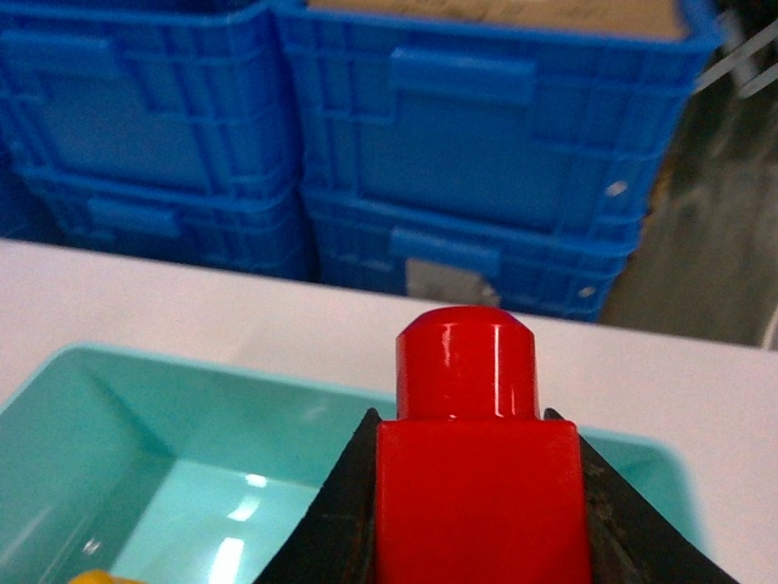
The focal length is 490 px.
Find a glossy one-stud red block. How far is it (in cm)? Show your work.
Position in the image: (479, 492)
Edges: (377, 445), (578, 445)
Span in the image = 578 − 377 = 201 px
Actual span ≈ 3.1 cm
Distance from the camera = focal length × actual span / span in the image = 490 × 3.1 / 201 = 7.6 cm
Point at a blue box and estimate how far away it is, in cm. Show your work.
Position in the image: (539, 130)
Edges: (302, 121), (676, 121)
Span in the image = 676 − 302 = 374 px
Actual span ≈ 29.7 cm
Distance from the camera = focal length × actual span / span in the image = 490 × 29.7 / 374 = 38.9 cm
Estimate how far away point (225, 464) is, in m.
0.31
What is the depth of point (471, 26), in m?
0.33
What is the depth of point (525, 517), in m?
0.07
